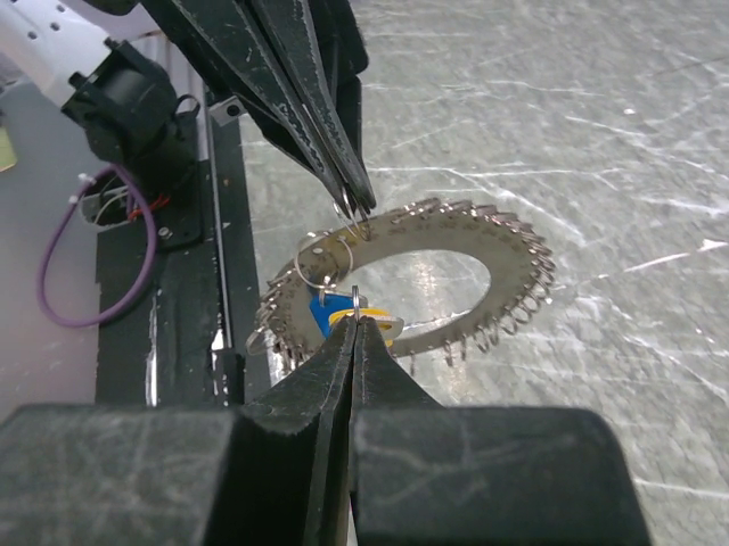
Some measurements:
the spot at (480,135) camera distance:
19.6 inches
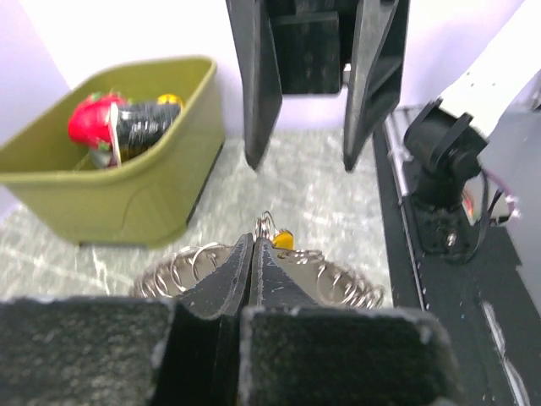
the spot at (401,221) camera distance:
19.4 inches
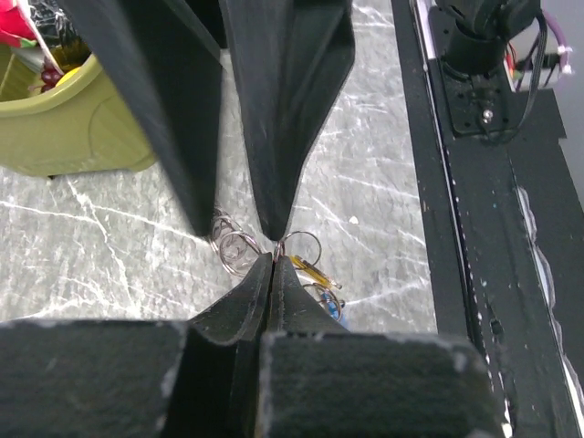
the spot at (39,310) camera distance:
17.0 inches
